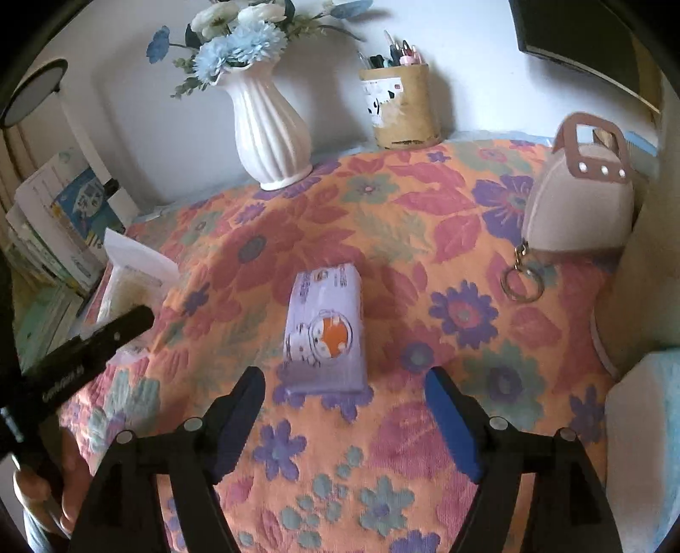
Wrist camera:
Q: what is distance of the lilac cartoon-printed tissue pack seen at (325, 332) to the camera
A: 12.8 cm
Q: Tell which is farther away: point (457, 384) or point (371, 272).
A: point (371, 272)
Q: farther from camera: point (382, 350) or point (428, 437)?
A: point (382, 350)
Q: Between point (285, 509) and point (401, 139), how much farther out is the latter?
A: 18.8 cm
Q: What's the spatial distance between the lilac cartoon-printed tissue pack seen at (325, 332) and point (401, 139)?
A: 28.2 cm
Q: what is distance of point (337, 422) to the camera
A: 11.8 cm
